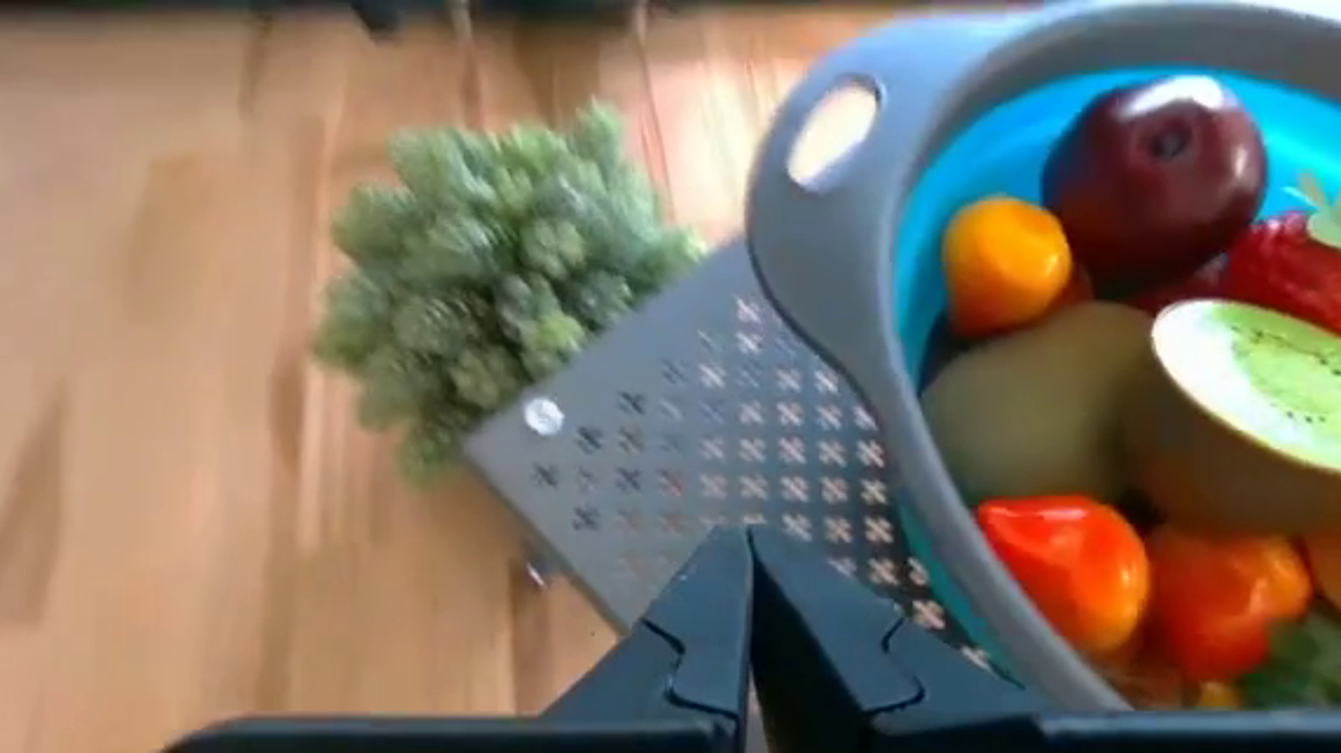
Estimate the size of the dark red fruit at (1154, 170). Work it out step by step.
Actual span: about 4.5 cm
Endpoints: (1111, 91), (1205, 263)
Apparent span = sqrt((1205 - 1111)^2 + (263 - 91)^2) = 196 px
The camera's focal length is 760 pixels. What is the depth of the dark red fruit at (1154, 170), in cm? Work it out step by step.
Depth = focal length * actual span / apparent span = 760 * 4.5 / 196 = 17.4 cm
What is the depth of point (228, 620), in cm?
30.2
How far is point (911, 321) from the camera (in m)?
0.179
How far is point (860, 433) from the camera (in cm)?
20.2
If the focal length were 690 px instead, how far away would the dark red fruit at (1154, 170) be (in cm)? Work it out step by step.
Depth = focal length * actual span / apparent span = 690 * 4.5 / 196 = 15.8 cm
